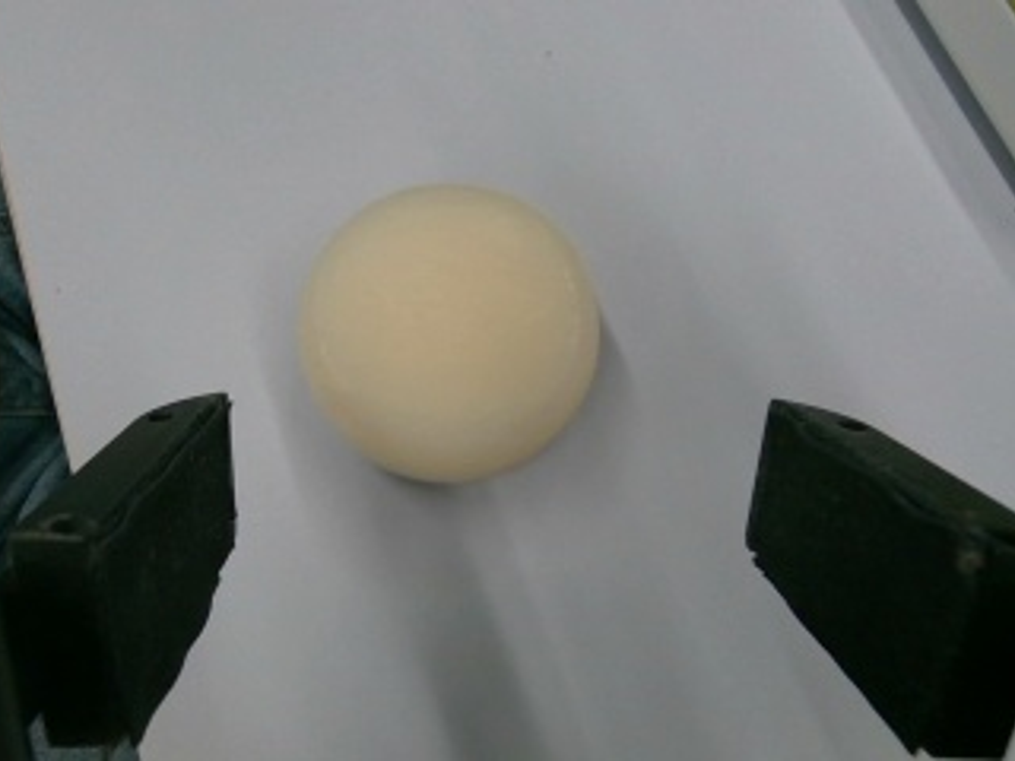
- i wonder if the soap ball is wider than 0.05 meters
[1] Yes
[2] No
- 1
